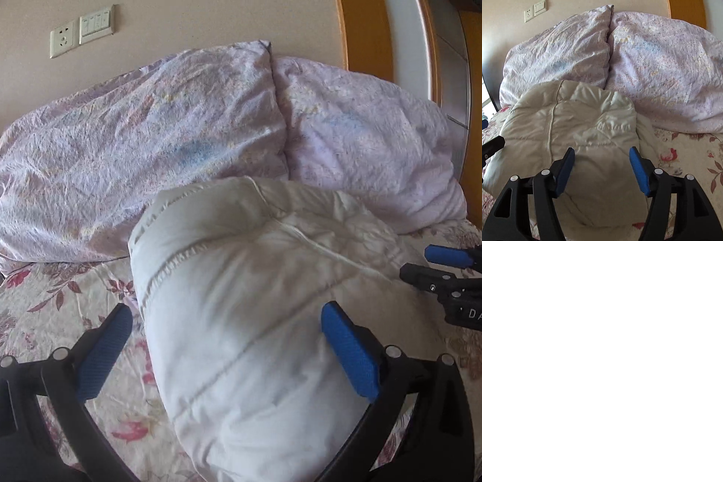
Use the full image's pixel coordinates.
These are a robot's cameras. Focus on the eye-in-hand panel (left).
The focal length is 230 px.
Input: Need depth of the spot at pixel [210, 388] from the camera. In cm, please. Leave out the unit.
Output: 9.6
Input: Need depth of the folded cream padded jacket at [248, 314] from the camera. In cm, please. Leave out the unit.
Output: 11.4
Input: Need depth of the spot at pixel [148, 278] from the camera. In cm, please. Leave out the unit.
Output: 16.0
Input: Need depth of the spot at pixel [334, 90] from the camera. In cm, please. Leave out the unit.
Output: 32.8
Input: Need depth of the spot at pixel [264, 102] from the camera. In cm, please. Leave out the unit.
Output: 30.0
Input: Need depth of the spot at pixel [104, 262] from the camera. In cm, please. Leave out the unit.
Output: 30.8
